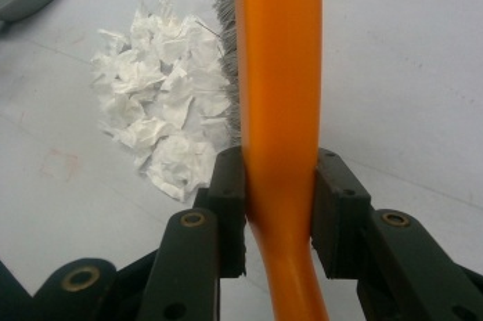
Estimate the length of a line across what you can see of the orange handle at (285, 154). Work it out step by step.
Real span ≈ 2.1 cm
Endpoints: (244, 155), (316, 154)
Apparent span = √((316 - 244)² + (155 - 154)²) = 72 px
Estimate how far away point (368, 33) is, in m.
0.20
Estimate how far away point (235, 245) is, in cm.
7.8
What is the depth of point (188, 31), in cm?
26.3
